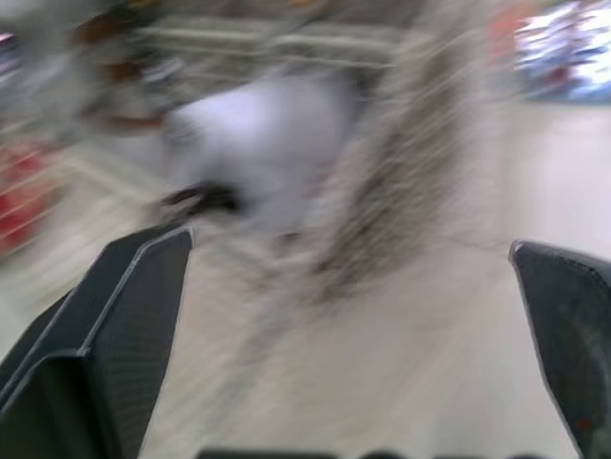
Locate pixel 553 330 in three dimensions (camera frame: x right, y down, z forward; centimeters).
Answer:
(4.5, 1.8, 8.3)

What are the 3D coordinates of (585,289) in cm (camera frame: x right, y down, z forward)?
(4.5, 1.0, 7.5)

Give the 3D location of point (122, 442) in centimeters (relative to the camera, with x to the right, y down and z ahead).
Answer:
(-2.6, 3.0, 6.8)

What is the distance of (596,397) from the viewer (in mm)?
69

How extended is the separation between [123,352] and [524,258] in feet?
0.257

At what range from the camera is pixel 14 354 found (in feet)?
0.202

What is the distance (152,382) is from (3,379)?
0.023 metres

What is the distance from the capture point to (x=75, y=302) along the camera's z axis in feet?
0.220

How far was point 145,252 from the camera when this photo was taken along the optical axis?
78 millimetres

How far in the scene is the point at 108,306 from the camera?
6.6 cm

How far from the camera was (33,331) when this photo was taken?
0.064m

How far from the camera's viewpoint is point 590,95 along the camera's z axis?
0.403 meters

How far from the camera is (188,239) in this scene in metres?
0.097

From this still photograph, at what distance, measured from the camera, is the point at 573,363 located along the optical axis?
76mm
